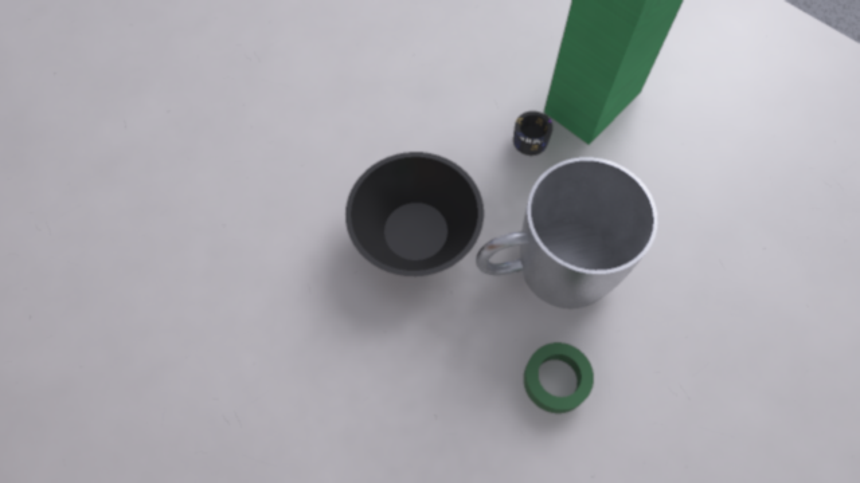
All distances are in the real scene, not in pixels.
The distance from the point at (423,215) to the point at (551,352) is 155 mm.
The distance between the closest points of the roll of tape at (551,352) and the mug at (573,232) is 31 mm.
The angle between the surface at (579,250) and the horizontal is 0 degrees.
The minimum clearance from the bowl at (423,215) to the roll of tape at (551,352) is 89 mm.
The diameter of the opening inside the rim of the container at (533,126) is 25 mm.
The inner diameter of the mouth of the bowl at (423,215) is 100 mm.
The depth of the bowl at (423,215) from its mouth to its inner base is 37 mm.
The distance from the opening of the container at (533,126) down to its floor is 18 mm.
